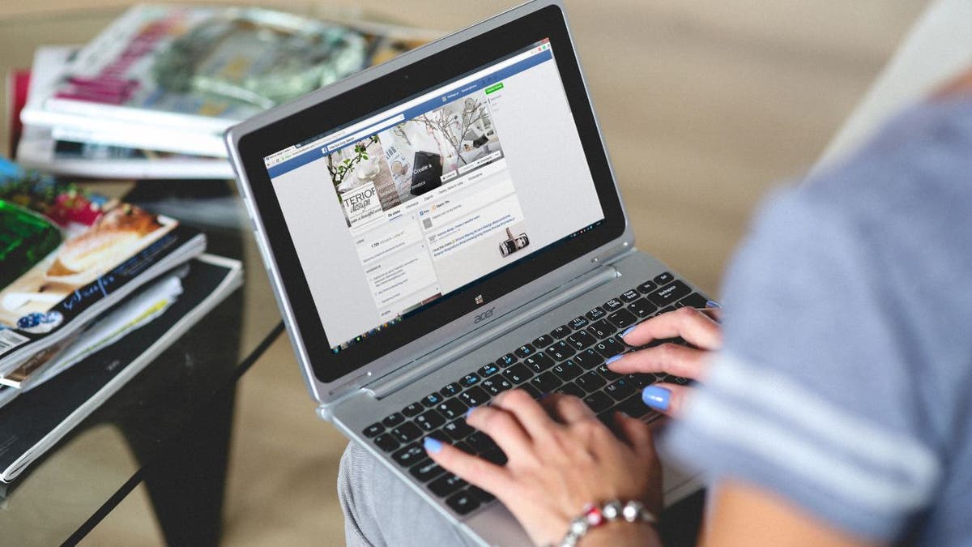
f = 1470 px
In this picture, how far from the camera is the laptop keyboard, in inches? 38 inches
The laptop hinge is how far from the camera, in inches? 39 inches
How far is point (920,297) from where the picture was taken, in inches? 24 inches
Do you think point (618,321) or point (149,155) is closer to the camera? point (618,321)
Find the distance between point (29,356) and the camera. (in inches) 38 inches
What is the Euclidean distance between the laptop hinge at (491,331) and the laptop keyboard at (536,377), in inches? 2 inches
